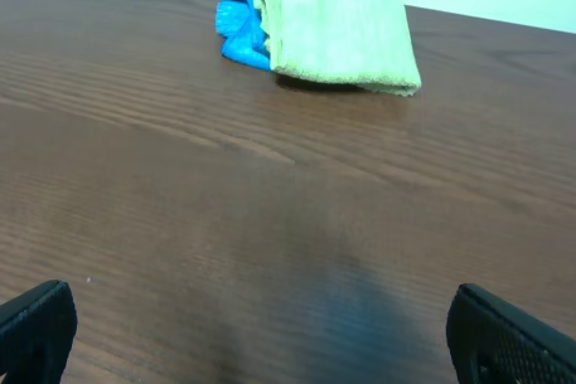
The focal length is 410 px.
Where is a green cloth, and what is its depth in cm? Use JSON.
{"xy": [334, 25], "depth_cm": 38.1}
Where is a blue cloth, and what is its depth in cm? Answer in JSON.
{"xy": [238, 29], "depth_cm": 42.4}
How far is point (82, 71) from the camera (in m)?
0.397
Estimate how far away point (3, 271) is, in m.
0.244
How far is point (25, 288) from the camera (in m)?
0.237
